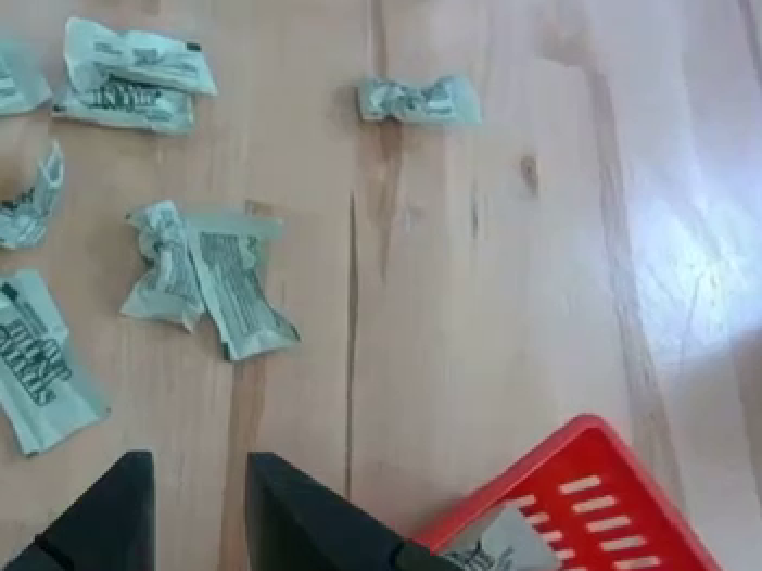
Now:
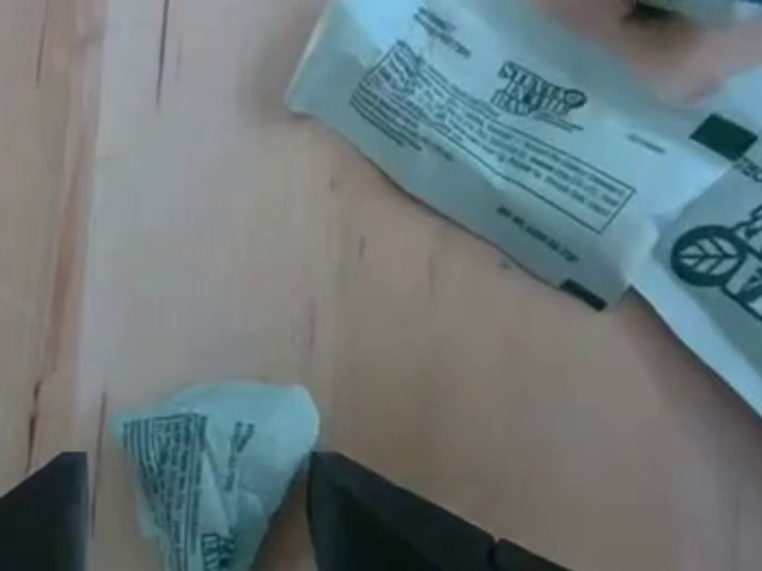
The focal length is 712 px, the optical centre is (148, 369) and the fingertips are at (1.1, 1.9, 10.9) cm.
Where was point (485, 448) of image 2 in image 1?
out of view
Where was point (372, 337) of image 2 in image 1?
out of view
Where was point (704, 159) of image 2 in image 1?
[0, 298]
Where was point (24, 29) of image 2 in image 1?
out of view
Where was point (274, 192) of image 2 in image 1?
out of view
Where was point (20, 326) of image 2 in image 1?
out of view
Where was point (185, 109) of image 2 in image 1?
out of view
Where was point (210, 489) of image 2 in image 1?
out of view
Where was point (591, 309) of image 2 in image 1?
out of view
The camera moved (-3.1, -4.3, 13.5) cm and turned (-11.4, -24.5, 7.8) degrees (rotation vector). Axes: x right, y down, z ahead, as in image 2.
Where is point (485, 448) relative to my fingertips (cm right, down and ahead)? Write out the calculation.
Same point in image 1: out of view, so can't triangulate
Estimated depth ≈ 10.4 cm
Right of the camera = (x - centre x) × depth / focal length = (485 - 148) × 10.4 / 712 = 4.9 cm
Down from the camera = (y - centre y) × depth / focal length = (448 - 369) × 10.4 / 712 = 1.2 cm
Offset = (right, down, depth) - fingertips = (4.9, 1.2, 10.4) - (1.1, 1.9, 10.9) = (3.8, -0.7, -0.5) cm
Between the fingers? maybe
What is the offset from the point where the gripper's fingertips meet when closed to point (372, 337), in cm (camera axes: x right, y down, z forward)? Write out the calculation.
Same point in image 1: out of view, so can't triangulate
Estimated depth ≈ 11.0 cm
Right of the camera = (x - centre x) × depth / focal length = (372 - 148) × 11.0 / 712 = 3.5 cm
Down from the camera = (y - centre y) × depth / focal length = (337 - 369) × 11.0 / 712 = -0.5 cm
Offset = (right, down, depth) - fingertips = (3.5, -0.5, 11.0) - (1.1, 1.9, 10.9) = (2.4, -2.4, 0.1) cm
Between the fingers? no
